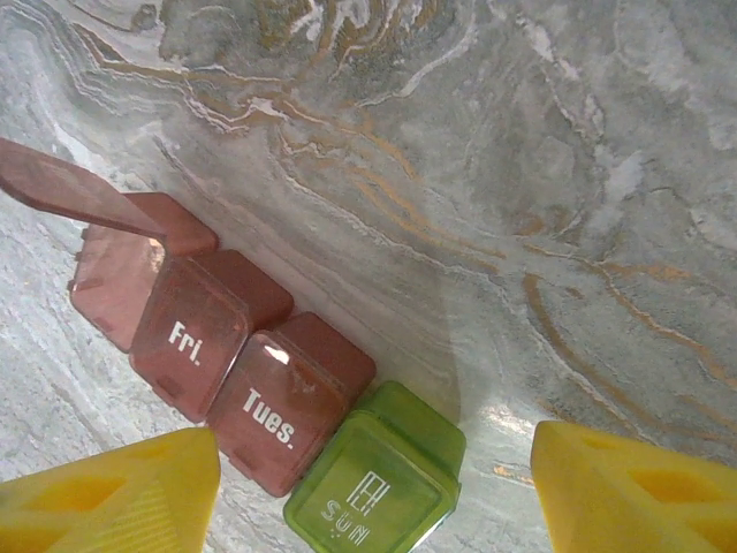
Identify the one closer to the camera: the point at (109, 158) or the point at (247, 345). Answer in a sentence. Comparing how far the point at (109, 158) and the point at (247, 345) are from the camera, the nearer is the point at (247, 345).
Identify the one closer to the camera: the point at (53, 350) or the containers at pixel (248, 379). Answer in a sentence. Comparing how far the point at (53, 350) and the containers at pixel (248, 379) are from the camera, the nearer is the containers at pixel (248, 379).
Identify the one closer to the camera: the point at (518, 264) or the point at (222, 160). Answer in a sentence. Comparing how far the point at (518, 264) and the point at (222, 160) are from the camera, the nearer is the point at (518, 264).
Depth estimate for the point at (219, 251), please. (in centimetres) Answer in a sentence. Judging by eye, the point at (219, 251) is 12.0 centimetres from the camera.
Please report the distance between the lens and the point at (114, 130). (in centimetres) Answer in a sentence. The camera is separated from the point at (114, 130) by 13.7 centimetres.
